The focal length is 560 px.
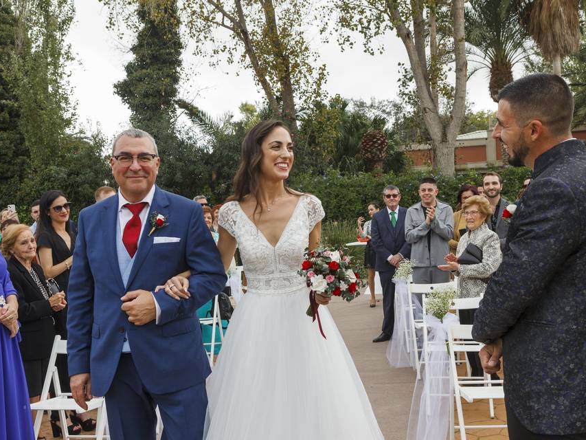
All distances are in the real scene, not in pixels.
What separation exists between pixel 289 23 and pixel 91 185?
1030 cm

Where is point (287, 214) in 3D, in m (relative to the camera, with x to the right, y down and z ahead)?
(-0.04, -0.04, 3.67)

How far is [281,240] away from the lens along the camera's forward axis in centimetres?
355

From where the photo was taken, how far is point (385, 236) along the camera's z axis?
28.9 ft

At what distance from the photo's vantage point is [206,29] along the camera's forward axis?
19.0 meters

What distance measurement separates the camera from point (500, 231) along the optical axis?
672cm

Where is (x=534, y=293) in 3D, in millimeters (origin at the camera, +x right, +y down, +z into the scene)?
(895, 274, 2073)

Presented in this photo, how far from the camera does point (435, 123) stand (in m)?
17.5

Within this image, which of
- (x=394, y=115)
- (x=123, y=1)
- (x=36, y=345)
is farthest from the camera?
(x=394, y=115)

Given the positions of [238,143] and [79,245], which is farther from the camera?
[238,143]

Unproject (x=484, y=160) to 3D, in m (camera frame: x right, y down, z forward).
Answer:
(11.61, -3.60, 33.80)

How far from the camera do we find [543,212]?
2.05 metres

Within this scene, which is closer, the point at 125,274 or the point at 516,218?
the point at 516,218

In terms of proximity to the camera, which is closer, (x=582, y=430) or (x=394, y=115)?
(x=582, y=430)

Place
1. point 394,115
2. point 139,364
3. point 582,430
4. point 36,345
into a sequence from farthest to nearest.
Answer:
point 394,115
point 36,345
point 139,364
point 582,430

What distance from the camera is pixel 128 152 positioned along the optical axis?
9.43 feet

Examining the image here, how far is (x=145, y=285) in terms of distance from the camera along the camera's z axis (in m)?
2.77

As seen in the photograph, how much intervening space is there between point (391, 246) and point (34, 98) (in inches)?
849

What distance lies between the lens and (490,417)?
527 centimetres

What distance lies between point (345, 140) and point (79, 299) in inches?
848

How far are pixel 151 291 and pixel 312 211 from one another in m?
1.34

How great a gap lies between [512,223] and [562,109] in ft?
1.63

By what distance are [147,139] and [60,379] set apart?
3.71 meters
